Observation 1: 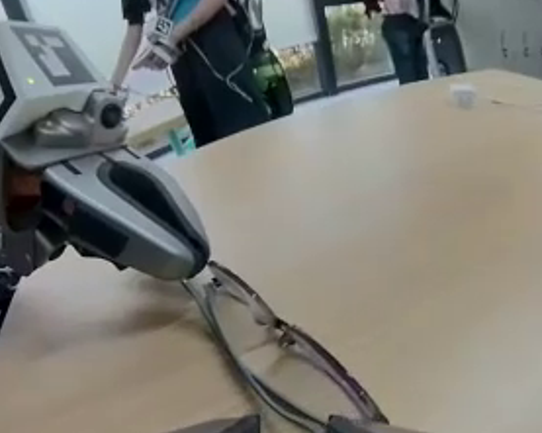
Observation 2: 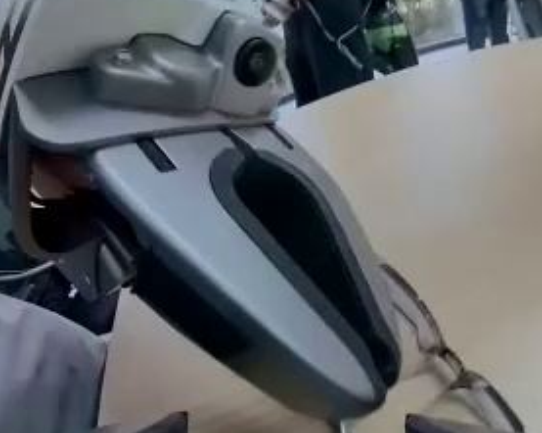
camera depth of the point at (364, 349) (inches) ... 4.0
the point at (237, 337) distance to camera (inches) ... 3.6
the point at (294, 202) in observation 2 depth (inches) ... 5.3
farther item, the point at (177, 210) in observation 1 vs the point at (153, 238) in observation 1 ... point at (177, 210) in observation 1
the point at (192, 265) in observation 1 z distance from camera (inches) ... 6.6
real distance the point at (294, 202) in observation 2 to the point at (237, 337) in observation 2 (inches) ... 2.6
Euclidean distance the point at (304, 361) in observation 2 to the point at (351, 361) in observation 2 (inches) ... 0.8
